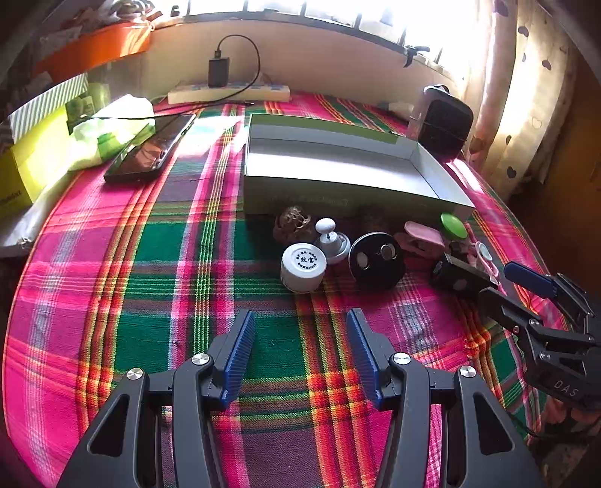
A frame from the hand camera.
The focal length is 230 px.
Seen from the camera, the white jar at (302, 267) lies at a depth of 13.5 cm.
From the viewpoint of this photo, the phone at (150, 150) is 21.9 cm away.
The distance between the lens and the surface at (316, 274) is 13.3 cm.
The black round disc at (376, 260) lies at roughly 15.1 cm from the camera.
The depth of the surface at (329, 84) exceeds that of the open green-and-white box at (338, 165) by 23.7 cm.
The segment joining the open green-and-white box at (338, 165) and the phone at (150, 150) has a length of 23.1 cm.
